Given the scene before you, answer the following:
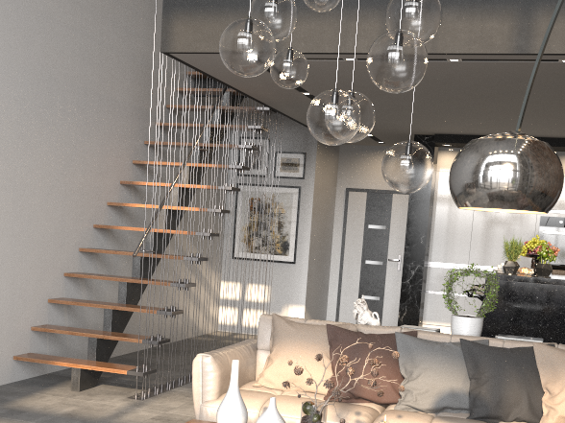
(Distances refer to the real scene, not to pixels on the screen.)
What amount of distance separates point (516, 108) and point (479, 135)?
205 centimetres

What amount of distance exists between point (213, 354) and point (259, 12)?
215 centimetres

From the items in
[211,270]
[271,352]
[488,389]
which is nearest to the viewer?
[488,389]

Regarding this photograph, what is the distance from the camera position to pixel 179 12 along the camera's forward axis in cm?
644

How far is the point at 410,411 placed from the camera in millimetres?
4910

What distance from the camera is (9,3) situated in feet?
21.8

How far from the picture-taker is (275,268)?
432 inches

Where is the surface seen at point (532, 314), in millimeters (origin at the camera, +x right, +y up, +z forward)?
(2121, -872, 7104)

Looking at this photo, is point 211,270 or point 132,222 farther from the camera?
point 211,270

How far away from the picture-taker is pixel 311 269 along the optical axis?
11.0m

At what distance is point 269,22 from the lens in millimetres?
3792

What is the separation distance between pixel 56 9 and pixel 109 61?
0.95 meters

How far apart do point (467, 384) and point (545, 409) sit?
18.2 inches

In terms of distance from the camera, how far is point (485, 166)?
2.35m

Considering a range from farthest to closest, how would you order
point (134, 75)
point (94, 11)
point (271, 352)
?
point (134, 75) → point (94, 11) → point (271, 352)

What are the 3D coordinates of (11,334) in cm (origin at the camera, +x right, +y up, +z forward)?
(-220, -99, 673)

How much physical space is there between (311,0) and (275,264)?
7.64 meters

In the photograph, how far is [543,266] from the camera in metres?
7.20

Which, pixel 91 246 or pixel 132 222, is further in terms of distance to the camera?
pixel 132 222

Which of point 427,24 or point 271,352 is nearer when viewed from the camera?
point 427,24

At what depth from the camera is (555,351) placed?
4.92 m

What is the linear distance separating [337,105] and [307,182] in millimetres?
7224

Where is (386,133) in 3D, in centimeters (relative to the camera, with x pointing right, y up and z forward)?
(126, 92, 1045)
